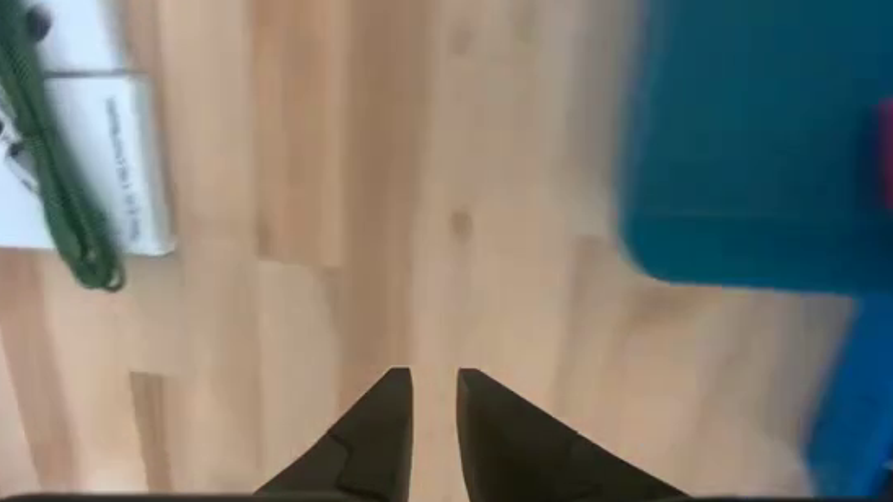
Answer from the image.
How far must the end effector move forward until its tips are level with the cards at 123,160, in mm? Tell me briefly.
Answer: Something like 163 mm.
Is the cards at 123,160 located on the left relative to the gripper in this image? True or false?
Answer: true
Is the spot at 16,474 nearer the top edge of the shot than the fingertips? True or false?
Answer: False.
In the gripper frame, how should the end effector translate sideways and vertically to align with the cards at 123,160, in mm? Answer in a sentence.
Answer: Move the gripper 136 mm to the left and 28 mm up.
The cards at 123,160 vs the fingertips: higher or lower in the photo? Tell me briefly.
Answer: The cards at 123,160 is higher in the photo.
